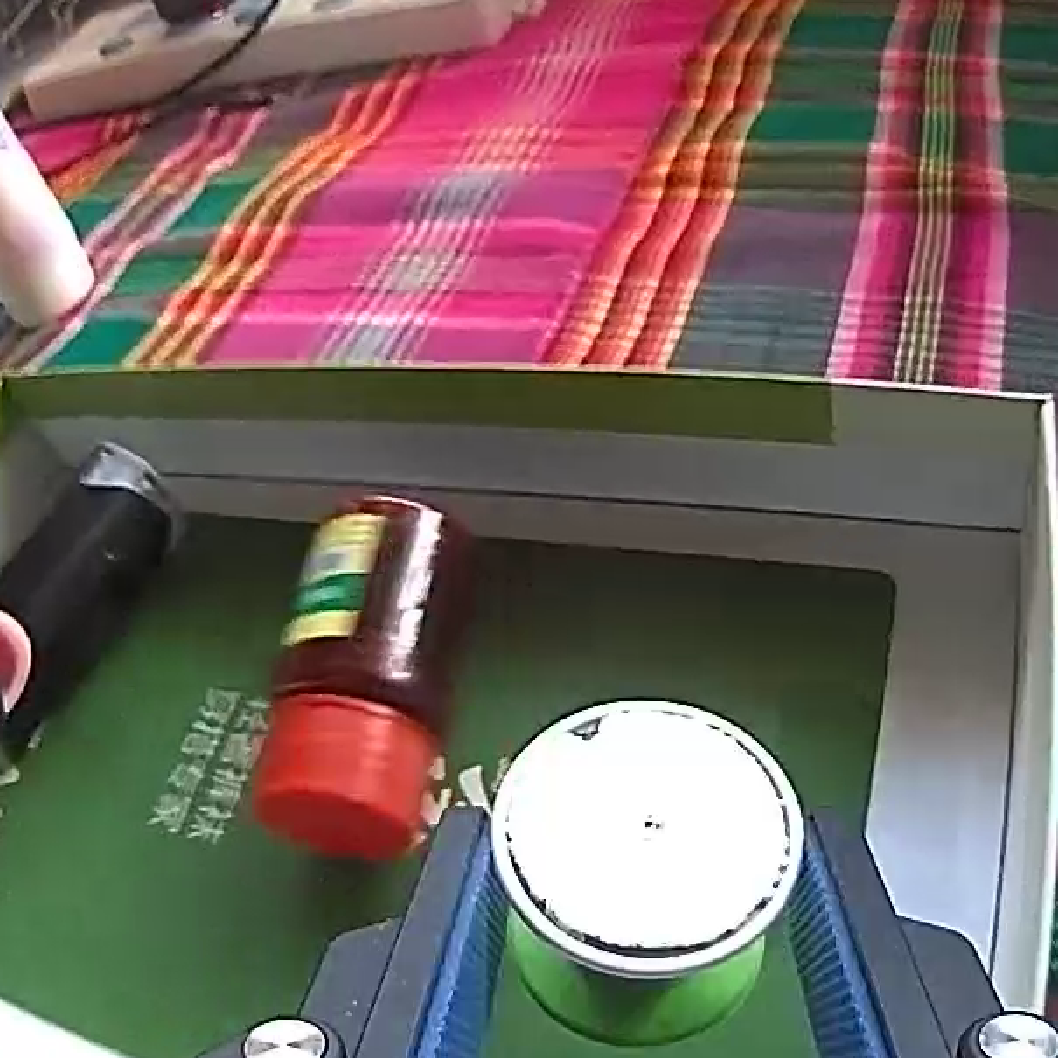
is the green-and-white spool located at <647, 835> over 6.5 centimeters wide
no
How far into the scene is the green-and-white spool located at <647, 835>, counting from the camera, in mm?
around 108 millimeters
